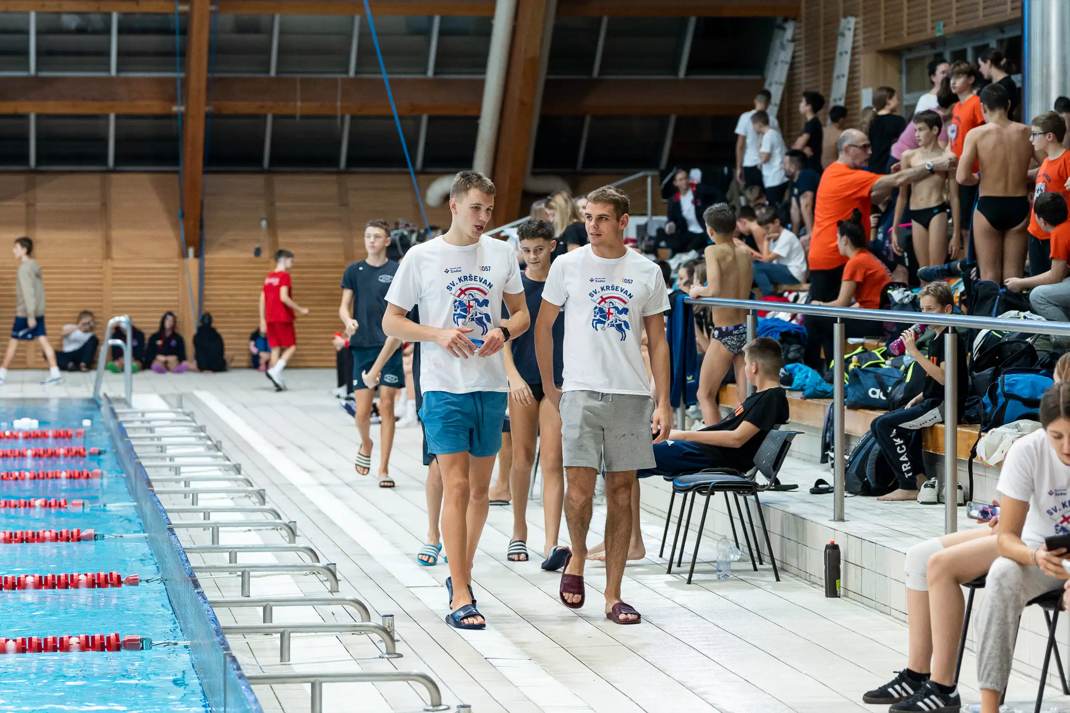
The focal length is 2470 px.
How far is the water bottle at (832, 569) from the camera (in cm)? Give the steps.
Endpoints: (832, 540), (832, 597)
Physical size ≈ 24.1 cm
Size in the image = 597 - 540 = 57 px
Depth = focal length × physical size / size in the image = 2470 × 24.1 / 57 = 1044.3 cm
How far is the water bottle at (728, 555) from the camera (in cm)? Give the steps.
Endpoints: (725, 536), (724, 580)
Physical size ≈ 20.2 cm
Size in the image = √((725 - 724)² + (580 - 536)²) = 44 px
Depth = focal length × physical size / size in the image = 2470 × 20.2 / 44 = 1134.0 cm
